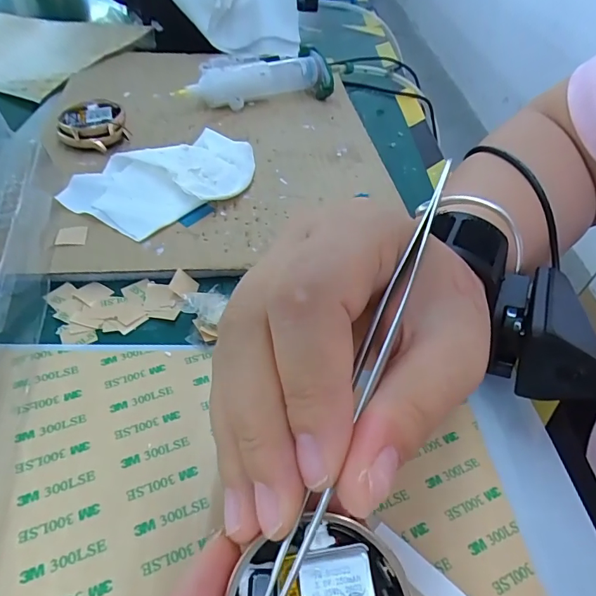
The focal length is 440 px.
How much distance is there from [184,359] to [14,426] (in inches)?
2.84

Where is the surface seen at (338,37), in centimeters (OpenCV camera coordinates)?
(5.6, -36.5, 62.2)

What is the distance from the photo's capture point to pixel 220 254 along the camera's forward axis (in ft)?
0.82

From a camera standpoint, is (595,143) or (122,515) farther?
(595,143)

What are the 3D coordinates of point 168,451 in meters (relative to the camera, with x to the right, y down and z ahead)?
(-0.052, 0.062, 0.178)

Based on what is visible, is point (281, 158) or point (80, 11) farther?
point (80, 11)

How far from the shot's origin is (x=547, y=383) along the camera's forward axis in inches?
6.91

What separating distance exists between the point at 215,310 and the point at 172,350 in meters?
0.03

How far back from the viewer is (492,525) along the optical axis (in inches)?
6.65

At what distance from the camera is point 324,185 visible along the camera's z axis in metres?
0.30

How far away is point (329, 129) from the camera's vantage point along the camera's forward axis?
1.214ft

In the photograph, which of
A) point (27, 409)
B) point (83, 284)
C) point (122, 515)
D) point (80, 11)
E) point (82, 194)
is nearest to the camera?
point (122, 515)

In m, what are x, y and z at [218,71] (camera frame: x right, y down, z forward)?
(-0.066, -0.188, 0.367)

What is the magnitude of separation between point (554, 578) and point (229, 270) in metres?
0.19

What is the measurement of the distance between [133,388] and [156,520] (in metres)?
0.06

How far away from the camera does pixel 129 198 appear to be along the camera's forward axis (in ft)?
0.89

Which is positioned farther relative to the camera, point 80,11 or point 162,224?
point 80,11

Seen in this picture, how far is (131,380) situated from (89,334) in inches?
1.42

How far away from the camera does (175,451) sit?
178 mm

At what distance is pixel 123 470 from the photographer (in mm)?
171

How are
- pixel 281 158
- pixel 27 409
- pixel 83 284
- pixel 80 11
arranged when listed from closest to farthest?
pixel 27 409 < pixel 83 284 < pixel 281 158 < pixel 80 11

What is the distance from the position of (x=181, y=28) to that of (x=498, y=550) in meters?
0.54

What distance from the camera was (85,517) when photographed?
15.9cm
